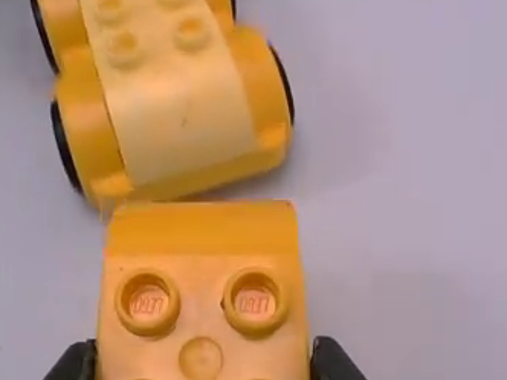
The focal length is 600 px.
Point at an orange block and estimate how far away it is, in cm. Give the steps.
Pixel: (200, 243)
Edges: (96, 357), (309, 357)
Apparent span = 309 - 96 = 213 px
Physical span ≈ 3.1 cm
Distance = focal length × physical span / apparent span = 600 × 3.1 / 213 = 8.7 cm
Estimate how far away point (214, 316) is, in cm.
9.0
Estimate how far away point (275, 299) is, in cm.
9.1
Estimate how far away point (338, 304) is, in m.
0.142
